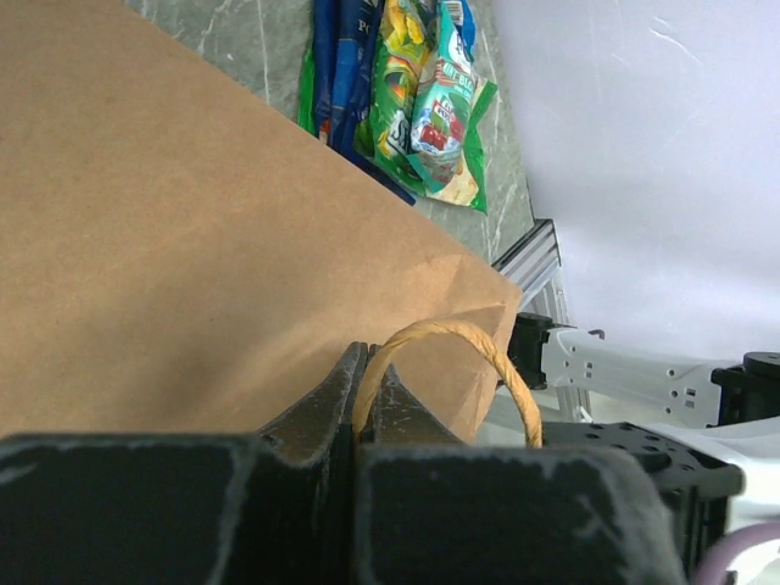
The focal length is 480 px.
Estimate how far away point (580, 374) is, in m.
0.513
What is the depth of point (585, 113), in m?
0.708
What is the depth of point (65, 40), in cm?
16.2
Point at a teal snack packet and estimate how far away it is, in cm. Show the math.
Location: (447, 82)
Endpoints: (426, 189), (458, 32)
Apparent span = sqrt((458 - 426)**2 + (189 - 32)**2) = 160 px
Actual span ~ 15.6 cm
Depth = focal length * actual span / apparent span = 480 * 15.6 / 160 = 46.8 cm
